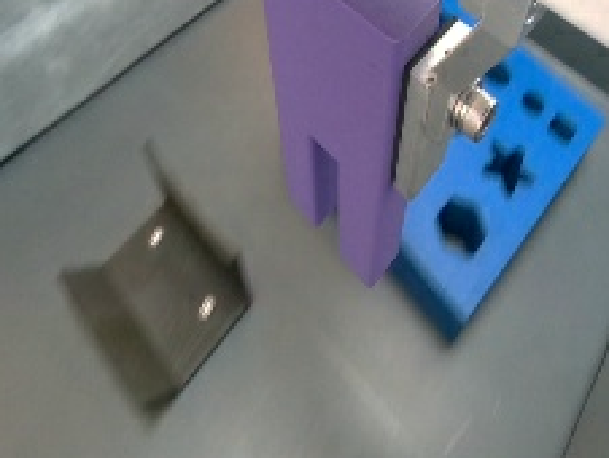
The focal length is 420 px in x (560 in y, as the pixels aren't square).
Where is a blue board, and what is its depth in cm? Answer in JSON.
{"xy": [478, 211], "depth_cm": 36.3}
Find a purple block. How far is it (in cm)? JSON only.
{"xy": [346, 17], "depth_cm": 11.0}
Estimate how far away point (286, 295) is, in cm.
38.1
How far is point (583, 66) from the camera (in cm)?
49.3
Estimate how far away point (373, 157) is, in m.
0.129
